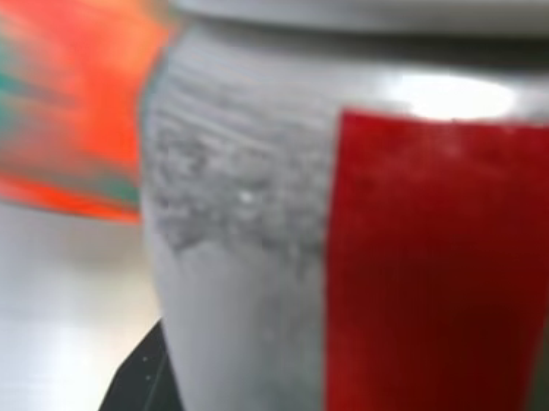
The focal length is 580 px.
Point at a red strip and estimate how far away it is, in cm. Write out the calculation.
Pixel: (448, 217)
Edges: (327, 334), (536, 350)
Apparent span = √((536 − 327)² + (350 − 334)²) = 210 px
Real span ≈ 2.4 cm
Distance from the camera = focal length × real span / apparent span = 580 × 2.4 / 210 = 6.6 cm
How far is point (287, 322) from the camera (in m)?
0.068
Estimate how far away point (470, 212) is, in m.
0.071
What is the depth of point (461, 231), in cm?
6.9
